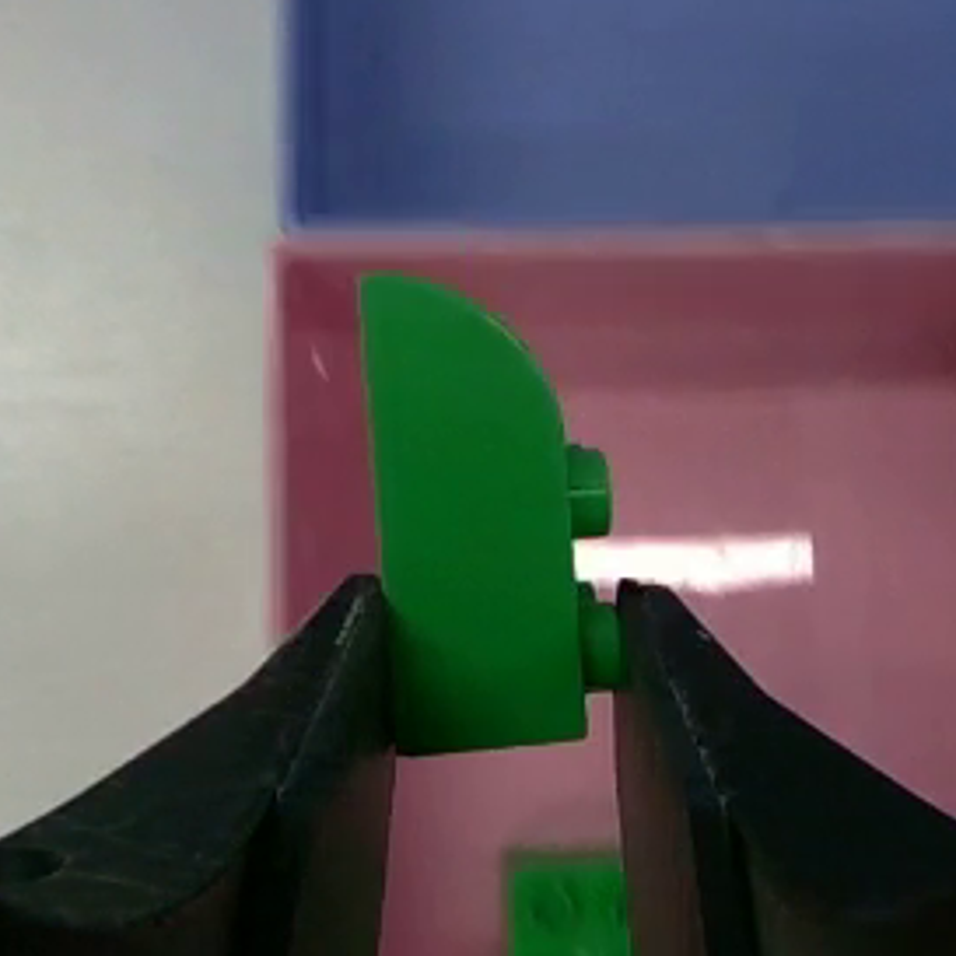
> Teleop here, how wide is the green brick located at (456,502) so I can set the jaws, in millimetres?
23
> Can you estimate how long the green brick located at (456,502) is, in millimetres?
43
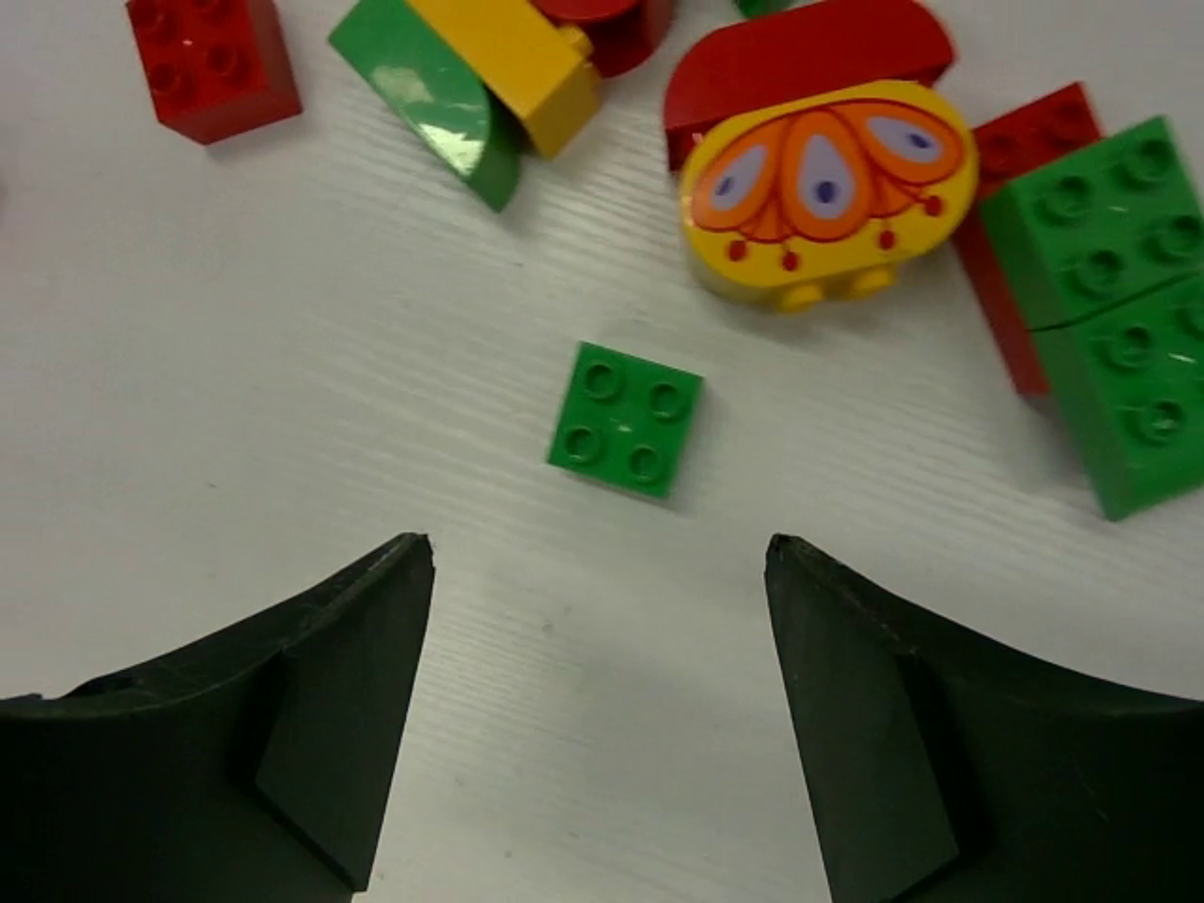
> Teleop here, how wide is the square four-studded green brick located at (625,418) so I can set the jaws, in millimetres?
31
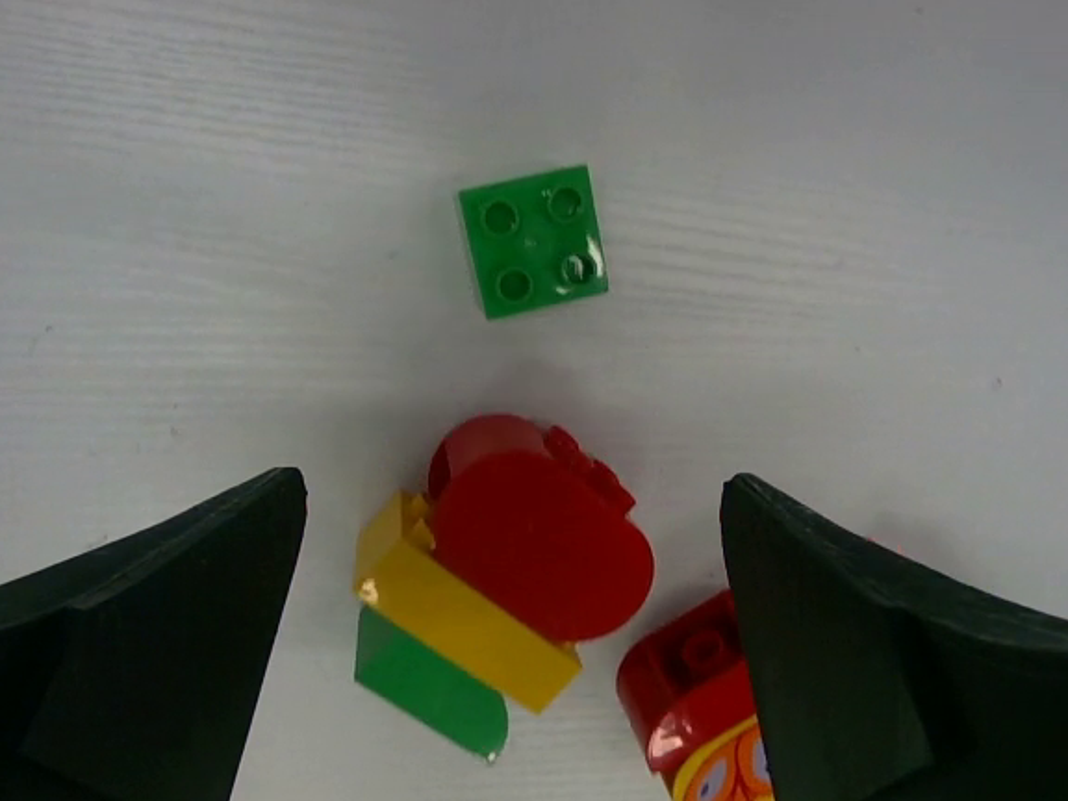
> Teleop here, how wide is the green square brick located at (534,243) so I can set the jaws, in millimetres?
31
